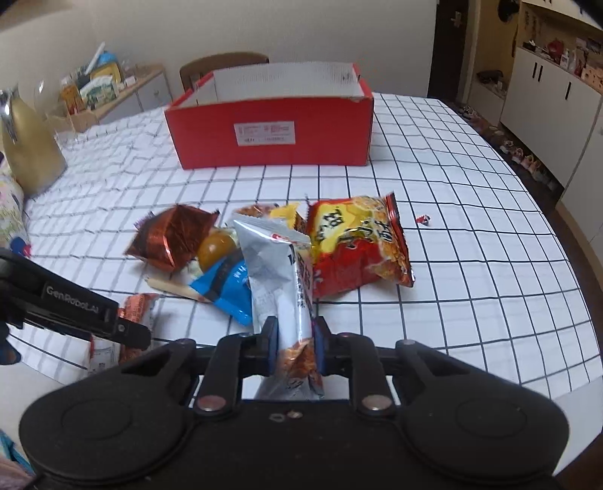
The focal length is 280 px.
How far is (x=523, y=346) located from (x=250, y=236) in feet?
0.875

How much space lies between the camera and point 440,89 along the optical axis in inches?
92.84

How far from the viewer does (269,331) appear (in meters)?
0.114

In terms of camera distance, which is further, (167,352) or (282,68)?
(282,68)

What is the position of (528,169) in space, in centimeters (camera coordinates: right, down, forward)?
(187.9, -71.1, 160.0)

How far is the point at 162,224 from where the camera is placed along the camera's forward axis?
0.252 metres

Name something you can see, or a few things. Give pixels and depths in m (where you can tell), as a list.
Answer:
- silver snack packet [281,271]: 0.149 m
- gold bag [30,151]
- small red candy [423,219]: 0.300 m
- open red box [271,132]: 0.338 m
- chair [222,64]: 0.998 m
- black grid [471,264]: 0.259 m

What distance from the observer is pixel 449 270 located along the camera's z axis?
0.844 feet

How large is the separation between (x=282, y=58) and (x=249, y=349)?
1311 millimetres

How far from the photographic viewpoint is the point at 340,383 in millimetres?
198

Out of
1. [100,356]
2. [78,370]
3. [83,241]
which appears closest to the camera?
[100,356]

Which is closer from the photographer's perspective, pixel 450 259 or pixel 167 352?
pixel 167 352

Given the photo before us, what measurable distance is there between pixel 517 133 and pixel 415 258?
246.1cm

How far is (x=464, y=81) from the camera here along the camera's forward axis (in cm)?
217.5

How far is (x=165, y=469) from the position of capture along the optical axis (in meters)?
0.035

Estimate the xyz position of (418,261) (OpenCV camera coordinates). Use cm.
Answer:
(12.5, 0.4, 26.8)

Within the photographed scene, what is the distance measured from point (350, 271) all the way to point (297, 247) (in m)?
0.090

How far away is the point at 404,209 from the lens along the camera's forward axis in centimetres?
31.6
